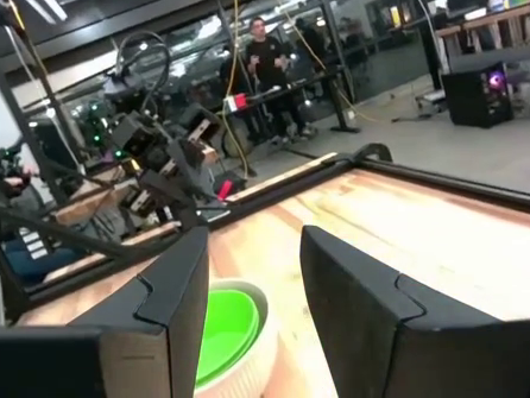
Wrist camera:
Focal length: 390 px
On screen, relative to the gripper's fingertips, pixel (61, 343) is lower.
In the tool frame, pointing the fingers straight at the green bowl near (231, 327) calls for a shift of 0.01 m left and 0.21 m down.
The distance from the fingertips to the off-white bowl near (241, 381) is 0.23 m.
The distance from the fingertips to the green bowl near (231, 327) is 0.29 m.
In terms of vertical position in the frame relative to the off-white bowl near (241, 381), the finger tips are further up.
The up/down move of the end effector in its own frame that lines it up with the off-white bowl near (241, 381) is 0.19 m down.
